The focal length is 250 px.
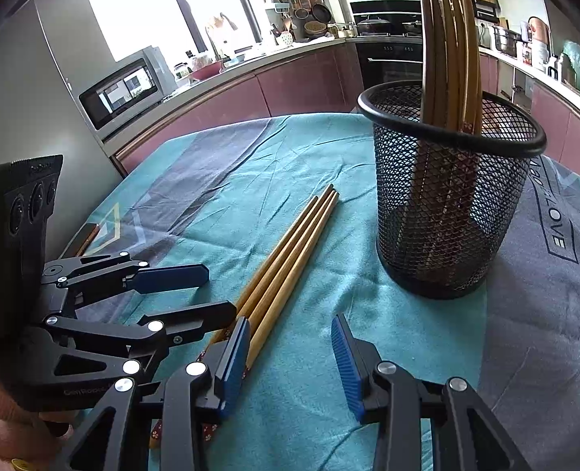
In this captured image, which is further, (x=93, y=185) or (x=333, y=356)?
(x=93, y=185)

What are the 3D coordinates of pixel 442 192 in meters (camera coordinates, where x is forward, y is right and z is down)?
(0.079, 0.057, -0.018)

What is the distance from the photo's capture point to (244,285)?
159 mm

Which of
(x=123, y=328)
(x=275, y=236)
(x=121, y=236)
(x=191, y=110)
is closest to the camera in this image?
(x=123, y=328)

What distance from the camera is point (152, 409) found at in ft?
0.181

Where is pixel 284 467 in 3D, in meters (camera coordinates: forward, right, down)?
(0.076, -0.002, 0.107)

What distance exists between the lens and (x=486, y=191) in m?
0.068

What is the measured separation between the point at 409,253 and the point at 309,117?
0.841ft

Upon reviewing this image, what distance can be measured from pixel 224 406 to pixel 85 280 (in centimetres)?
12.5

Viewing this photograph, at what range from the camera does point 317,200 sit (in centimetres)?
19.2

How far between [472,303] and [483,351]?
0.029 m

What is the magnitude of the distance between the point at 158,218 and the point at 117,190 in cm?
23.0

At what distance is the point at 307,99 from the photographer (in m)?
1.359

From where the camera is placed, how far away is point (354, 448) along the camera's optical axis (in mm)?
76

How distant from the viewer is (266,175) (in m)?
0.246

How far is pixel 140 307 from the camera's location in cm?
16.9

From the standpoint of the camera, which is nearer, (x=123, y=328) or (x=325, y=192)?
(x=123, y=328)

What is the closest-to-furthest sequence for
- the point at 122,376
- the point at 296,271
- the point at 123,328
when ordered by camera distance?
the point at 122,376 → the point at 123,328 → the point at 296,271

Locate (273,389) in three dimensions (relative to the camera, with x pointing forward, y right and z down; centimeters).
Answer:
(10.7, -0.8, 7.7)

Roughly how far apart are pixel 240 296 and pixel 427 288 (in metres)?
0.110

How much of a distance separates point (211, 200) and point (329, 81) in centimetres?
180.2

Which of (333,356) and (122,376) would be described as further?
(333,356)

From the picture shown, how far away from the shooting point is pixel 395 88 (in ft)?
0.351
